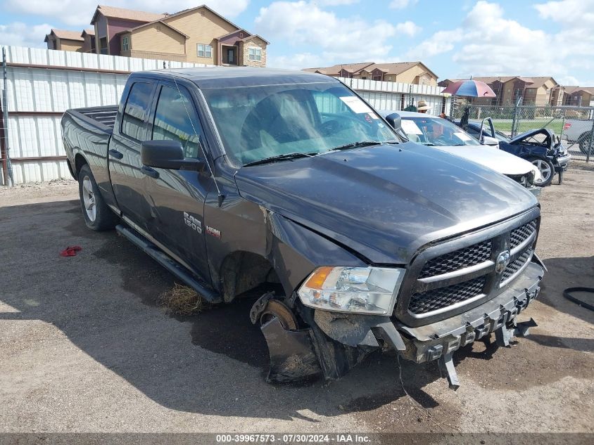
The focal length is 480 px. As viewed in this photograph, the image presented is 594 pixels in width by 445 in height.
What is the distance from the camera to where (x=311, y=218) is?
110 inches

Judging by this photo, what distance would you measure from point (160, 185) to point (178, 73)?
1.07 meters

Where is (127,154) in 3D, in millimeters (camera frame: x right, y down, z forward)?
(-1703, -684, 4764)

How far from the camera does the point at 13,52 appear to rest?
965 cm

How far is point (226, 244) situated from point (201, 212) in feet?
1.31

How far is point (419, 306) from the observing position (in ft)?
8.84

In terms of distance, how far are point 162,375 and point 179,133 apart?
1911mm

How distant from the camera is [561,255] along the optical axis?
20.1 ft

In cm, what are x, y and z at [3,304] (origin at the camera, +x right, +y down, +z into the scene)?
(-280, 78, 453)

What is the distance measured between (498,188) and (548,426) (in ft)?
5.01

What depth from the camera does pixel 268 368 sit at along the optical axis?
3451 mm

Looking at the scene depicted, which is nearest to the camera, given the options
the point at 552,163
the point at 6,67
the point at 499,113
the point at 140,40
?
the point at 6,67

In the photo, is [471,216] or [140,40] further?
[140,40]

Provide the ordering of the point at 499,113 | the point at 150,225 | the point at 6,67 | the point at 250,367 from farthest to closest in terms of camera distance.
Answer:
the point at 499,113 > the point at 6,67 > the point at 150,225 > the point at 250,367

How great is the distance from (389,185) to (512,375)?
5.45 ft

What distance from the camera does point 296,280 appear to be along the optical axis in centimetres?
273

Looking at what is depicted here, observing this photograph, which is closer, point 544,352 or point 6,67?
point 544,352

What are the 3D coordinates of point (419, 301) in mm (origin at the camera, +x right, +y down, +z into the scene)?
(687, 444, 2678)

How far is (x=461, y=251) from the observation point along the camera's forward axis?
273 cm

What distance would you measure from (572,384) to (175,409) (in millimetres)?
2705

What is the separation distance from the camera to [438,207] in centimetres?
283

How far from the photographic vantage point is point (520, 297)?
3.13 meters

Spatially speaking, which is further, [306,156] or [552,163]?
[552,163]
